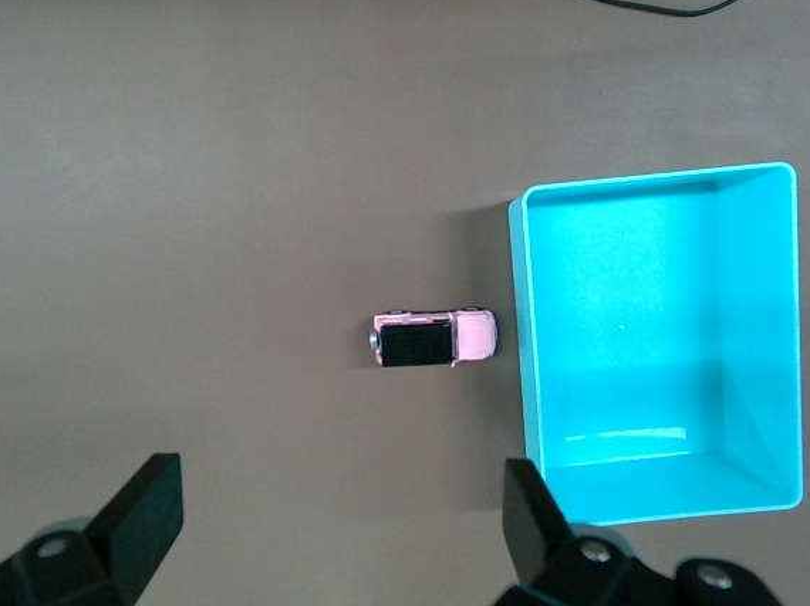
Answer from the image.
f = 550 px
**How big is the sideways gap from the hand to the jeep at (434,339), and which way?
a: 64 mm to the right
b: 64 mm to the left**
a

**What is the depth gap between the gripper fingertips and the jeep at (434,339), along the approach direction only?
a: 211 mm
b: 379 mm
c: 1217 mm
d: 679 mm**
b

